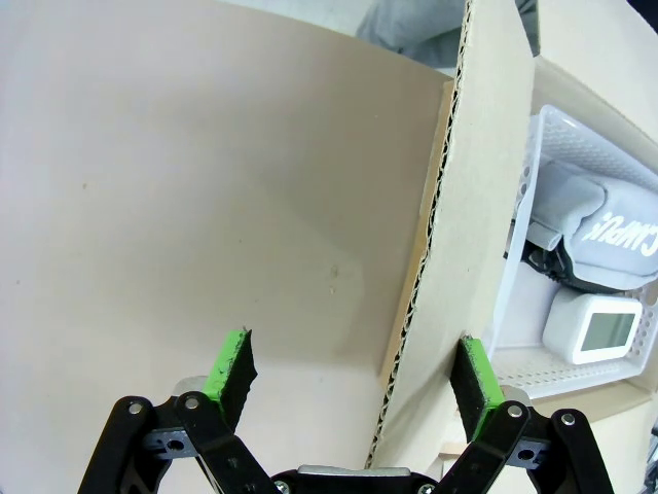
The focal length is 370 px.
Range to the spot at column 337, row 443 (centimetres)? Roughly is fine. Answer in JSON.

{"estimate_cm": 32}

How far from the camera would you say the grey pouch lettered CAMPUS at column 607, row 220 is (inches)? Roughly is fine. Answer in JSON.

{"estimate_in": 10}

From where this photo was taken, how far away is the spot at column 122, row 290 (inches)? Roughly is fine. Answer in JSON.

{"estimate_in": 9}

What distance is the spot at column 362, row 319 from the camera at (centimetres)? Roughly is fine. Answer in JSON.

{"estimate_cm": 29}

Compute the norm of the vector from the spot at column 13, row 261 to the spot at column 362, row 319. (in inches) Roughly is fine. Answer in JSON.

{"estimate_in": 11}

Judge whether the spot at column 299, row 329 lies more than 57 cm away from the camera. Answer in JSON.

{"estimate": false}

